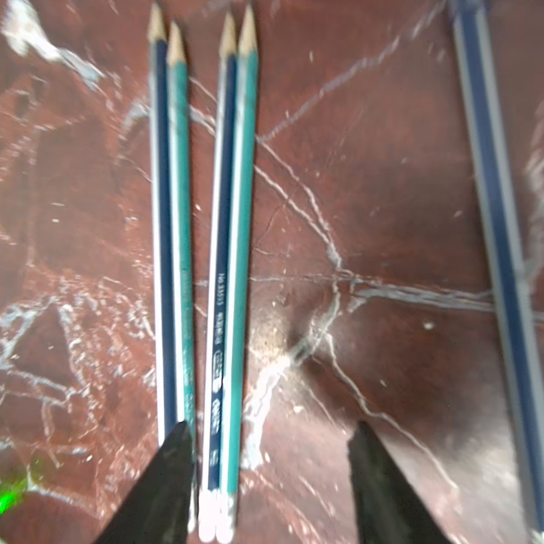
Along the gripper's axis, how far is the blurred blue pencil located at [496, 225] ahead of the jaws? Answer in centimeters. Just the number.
3.1
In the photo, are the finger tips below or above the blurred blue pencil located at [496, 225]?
below
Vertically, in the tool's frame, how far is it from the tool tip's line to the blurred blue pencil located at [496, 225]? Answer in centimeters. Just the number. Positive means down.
-4.5
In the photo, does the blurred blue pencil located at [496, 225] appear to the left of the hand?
no
